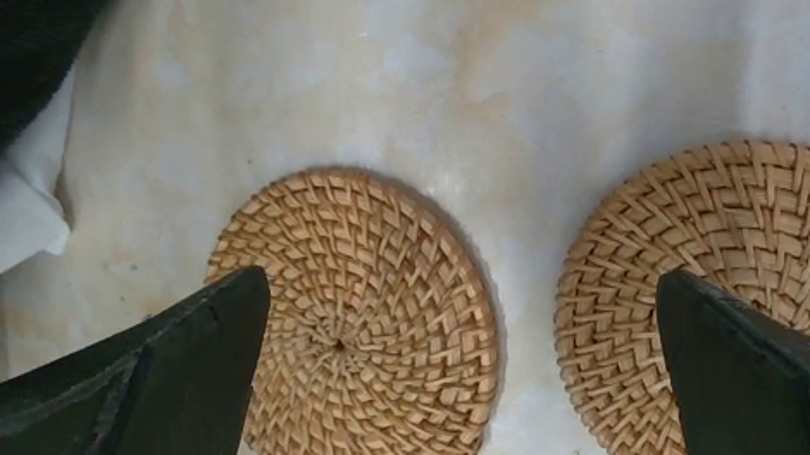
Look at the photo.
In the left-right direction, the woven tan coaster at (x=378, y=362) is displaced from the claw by 2.6 centimetres to the left.
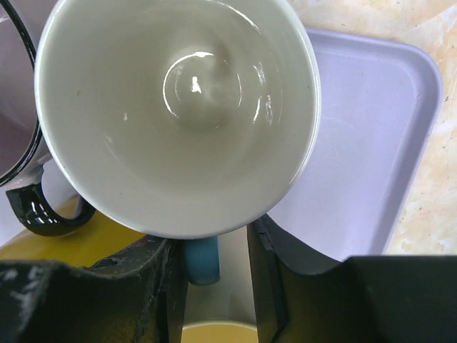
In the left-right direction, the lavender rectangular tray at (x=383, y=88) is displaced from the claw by 10.4 centimetres to the right.
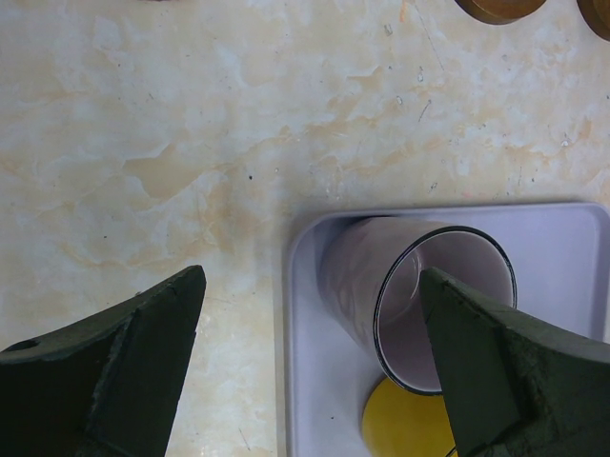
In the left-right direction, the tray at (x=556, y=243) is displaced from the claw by 21.6 centimetres to the right.
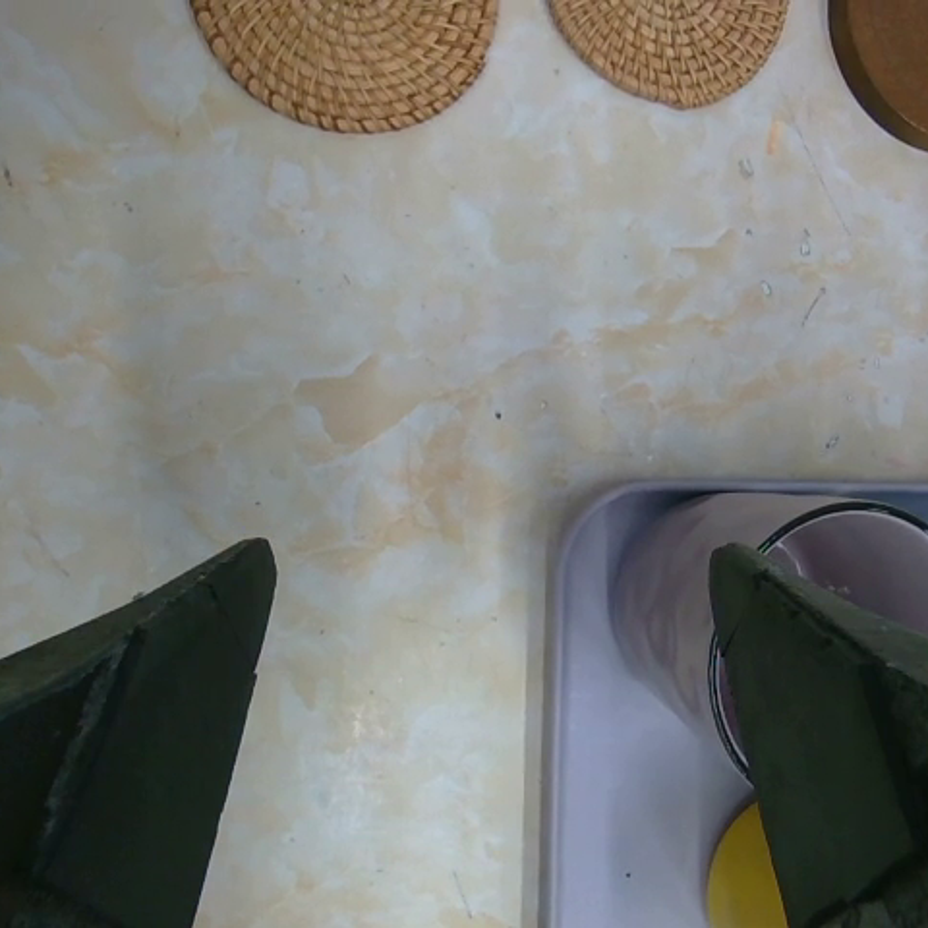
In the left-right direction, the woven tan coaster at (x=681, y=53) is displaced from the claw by 7.0 centimetres to the right.
